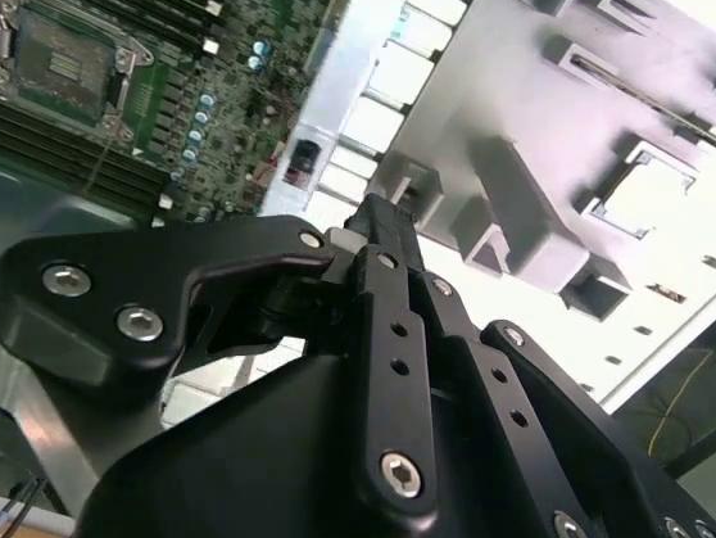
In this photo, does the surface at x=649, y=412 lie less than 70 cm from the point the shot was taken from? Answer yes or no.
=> No.
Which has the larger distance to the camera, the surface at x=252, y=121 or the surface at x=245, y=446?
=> The surface at x=252, y=121 lies farther out.
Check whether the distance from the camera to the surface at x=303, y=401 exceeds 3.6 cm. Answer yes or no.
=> Yes.
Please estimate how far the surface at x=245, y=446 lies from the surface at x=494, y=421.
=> Best guess: 3.9 cm.
